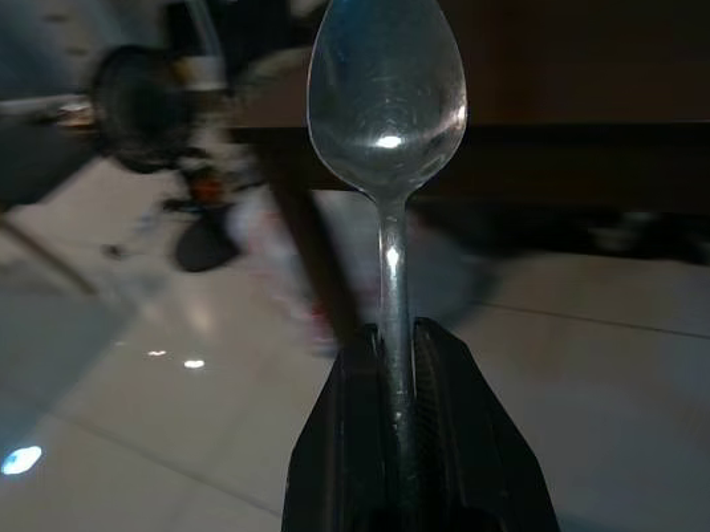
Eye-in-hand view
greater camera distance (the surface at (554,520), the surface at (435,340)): the surface at (435,340)
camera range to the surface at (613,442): 87.8 cm
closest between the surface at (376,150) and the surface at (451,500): the surface at (451,500)
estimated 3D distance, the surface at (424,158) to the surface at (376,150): 1.1 cm
